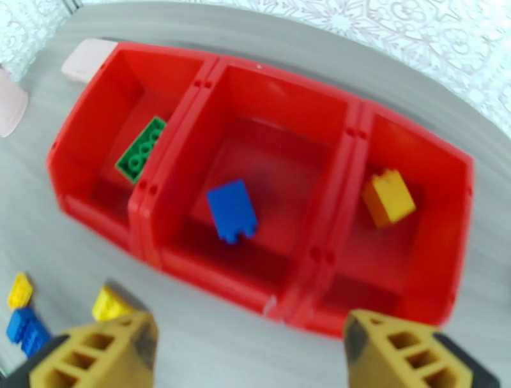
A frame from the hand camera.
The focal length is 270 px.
To reach the blue brick at (231, 208), the small green square plastic brick at (130, 164) would have to move horizontally in the image, toward the right.
Shifting the blue brick at (231, 208) onto where the yellow brick at (387, 198) is means going, along the camera's axes, 13.2 cm to the right, 0.7 cm up and 0.3 cm back.
